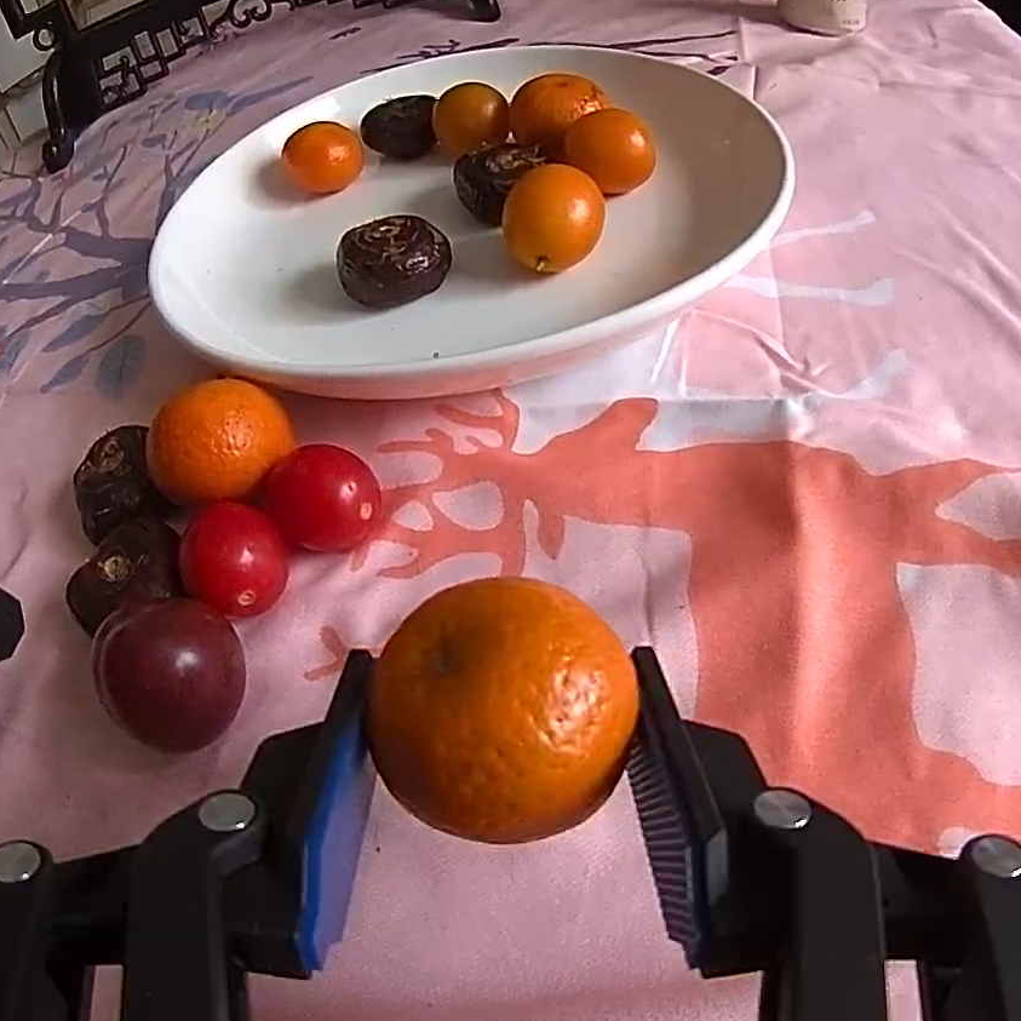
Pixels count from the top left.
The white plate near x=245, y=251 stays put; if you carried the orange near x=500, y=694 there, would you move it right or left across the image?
left
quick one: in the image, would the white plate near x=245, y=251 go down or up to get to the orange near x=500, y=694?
down
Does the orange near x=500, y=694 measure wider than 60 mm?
No.
